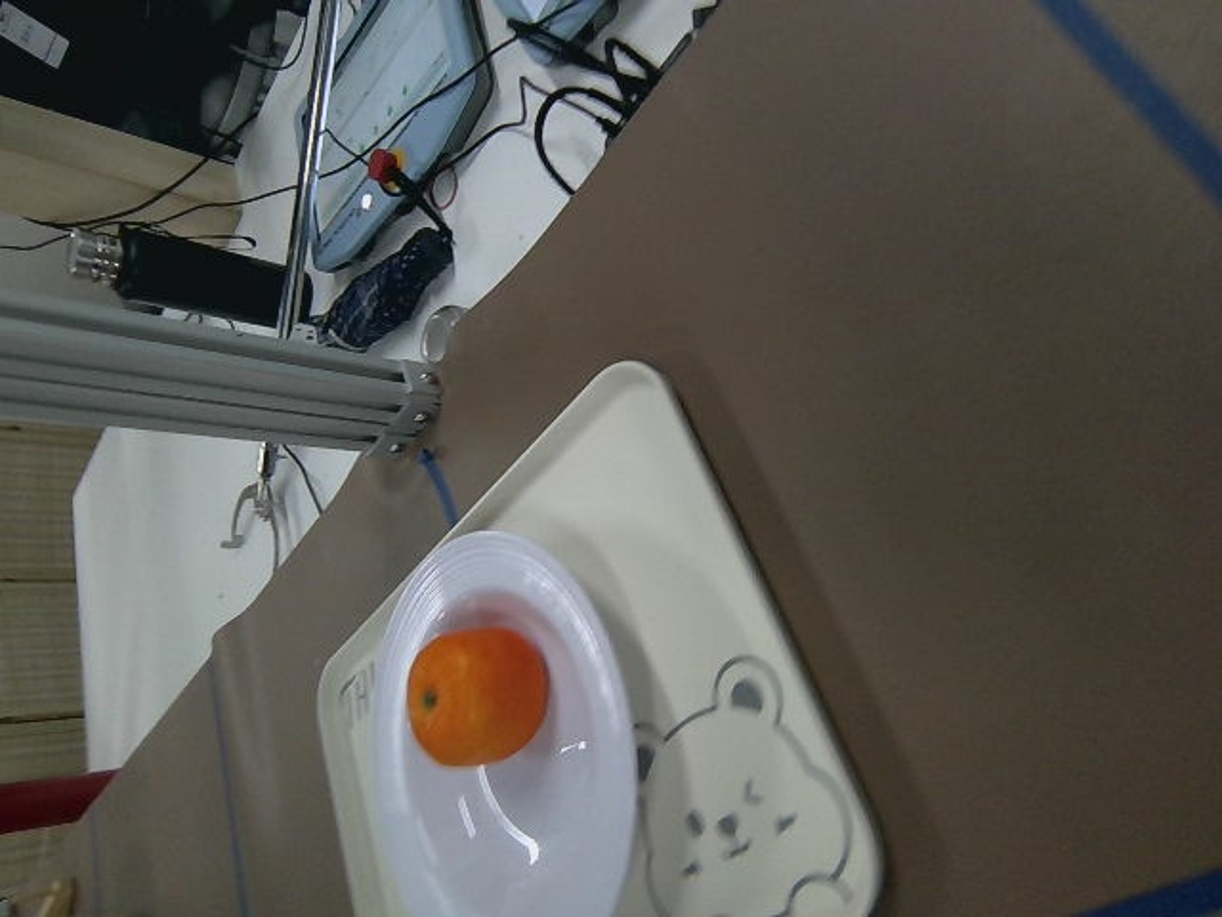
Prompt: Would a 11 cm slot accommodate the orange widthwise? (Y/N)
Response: Y.

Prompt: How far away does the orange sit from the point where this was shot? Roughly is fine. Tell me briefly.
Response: The depth is 43 cm.

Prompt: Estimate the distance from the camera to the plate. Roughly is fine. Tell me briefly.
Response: 47 cm from the camera.

